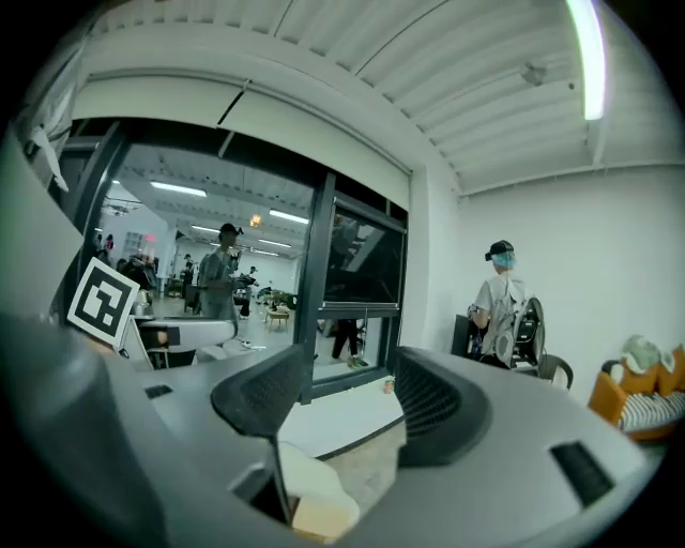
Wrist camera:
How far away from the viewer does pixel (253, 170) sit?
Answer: roughly 209.5 centimetres
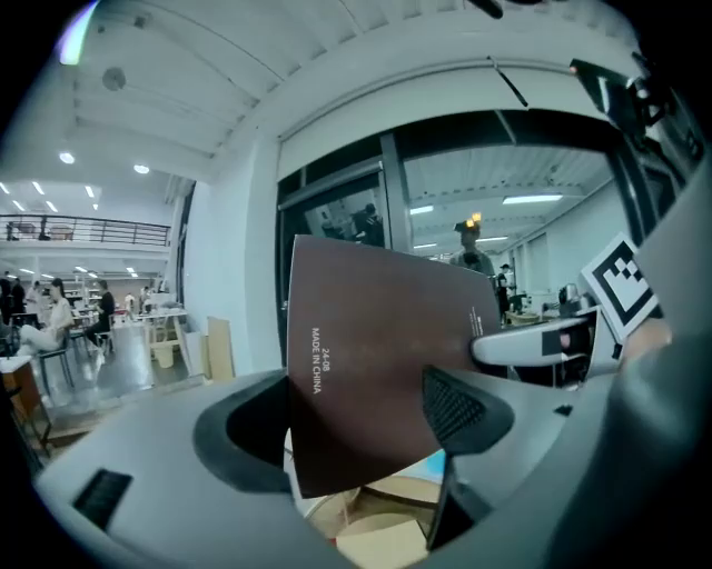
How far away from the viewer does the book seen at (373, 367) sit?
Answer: roughly 9.2 centimetres
